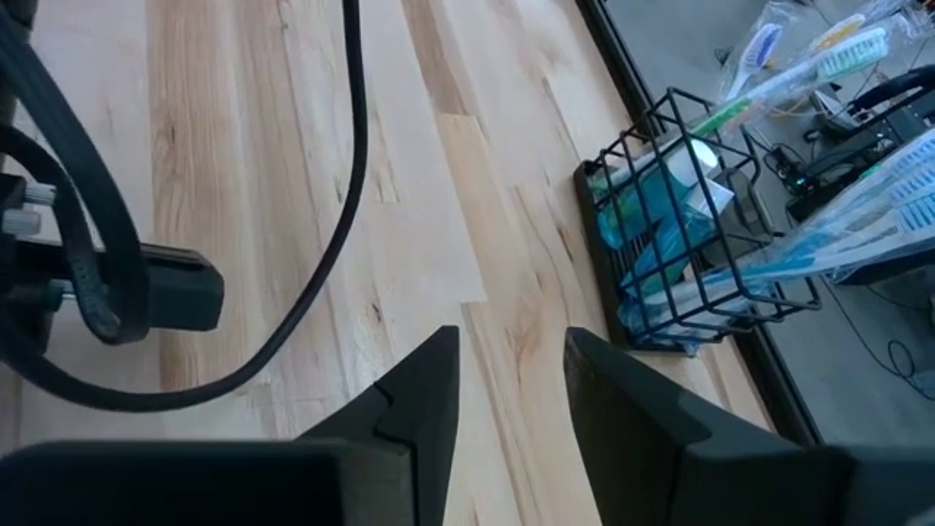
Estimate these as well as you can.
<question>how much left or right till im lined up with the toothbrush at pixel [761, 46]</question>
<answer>right by 17.9 cm</answer>
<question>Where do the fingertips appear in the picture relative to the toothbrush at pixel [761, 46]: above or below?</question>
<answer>below</answer>
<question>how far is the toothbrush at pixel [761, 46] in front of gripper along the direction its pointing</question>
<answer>23.9 cm</answer>
